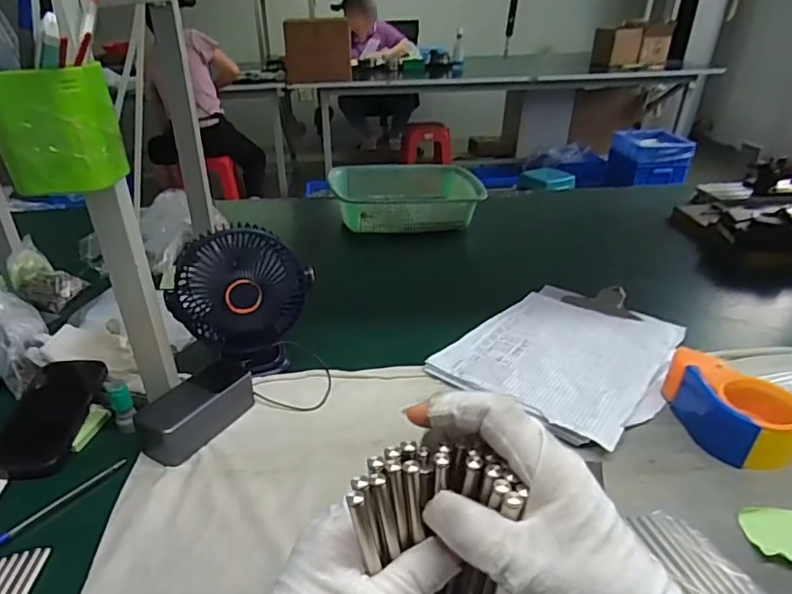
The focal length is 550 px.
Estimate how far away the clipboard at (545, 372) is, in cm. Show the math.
Edge pixels: (442, 349), (657, 413)
Real size ≈ 29.0 cm
Size in the image = √((657 - 442)² + (413 - 349)²) = 224 px
Distance = focal length · real size / size in the image = 550 · 29.0 / 224 = 71.2 cm
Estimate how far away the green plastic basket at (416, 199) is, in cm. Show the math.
Edge pixels: (331, 191), (487, 191)
Real size ≈ 32.5 cm
Size in the image = 487 - 331 = 156 px
Distance = focal length · real size / size in the image = 550 · 32.5 / 156 = 114.6 cm
